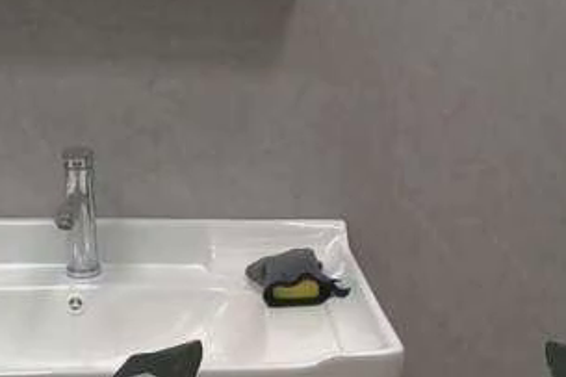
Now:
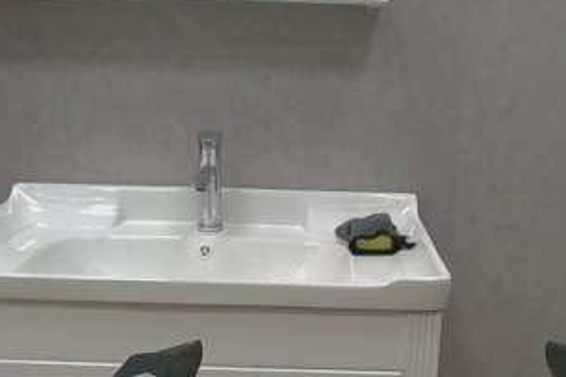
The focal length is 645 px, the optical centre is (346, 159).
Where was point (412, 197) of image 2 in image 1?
[341, 225]
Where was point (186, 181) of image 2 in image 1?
[49, 211]
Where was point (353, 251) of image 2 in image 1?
[270, 302]
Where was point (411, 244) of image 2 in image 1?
[343, 290]
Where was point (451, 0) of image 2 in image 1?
out of view
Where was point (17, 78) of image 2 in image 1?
out of view
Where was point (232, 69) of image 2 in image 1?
[108, 67]
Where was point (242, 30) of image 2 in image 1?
[119, 17]
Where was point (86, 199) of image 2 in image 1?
out of view
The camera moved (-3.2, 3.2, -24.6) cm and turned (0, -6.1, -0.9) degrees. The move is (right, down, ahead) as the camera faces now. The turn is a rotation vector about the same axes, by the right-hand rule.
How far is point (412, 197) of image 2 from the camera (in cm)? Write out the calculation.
In image 1: (341, 225)
Lens distortion: small
Corrected for the turn = (341, 225) rotated by (0, 6.1, 0.9) degrees = (409, 226)
Parallax in y = 226 - 197 = 29 px
Pixels from centre = 226 - 159 = 67 px
Depth = (focal length * move down - pixels from centre * move ahead) / parallax = (645 * 3.2 - 67 * (-24.6)) / 29 = (2064 - (-1648.2)) / 29 = 3712.2 / 29 = 128.0 cm
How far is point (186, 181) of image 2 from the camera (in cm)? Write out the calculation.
In image 1: (49, 211)
Lens distortion: small
Corrected for the turn = (49, 211) rotated by (0, 6.1, 0.9) degrees = (128, 205)
Parallax in x = 128 - 186 = -58 px
Pixels from centre = 128 - 346 = -218 px
Depth = (focal length * move right - pixels from centre * move ahead) / parallax = (645 * (-3.2) - (-218) * (-24.6)) / (-58) = (-2064 - 5362.8) / (-58) = -7426.8 / (-58) = 128.0 cm
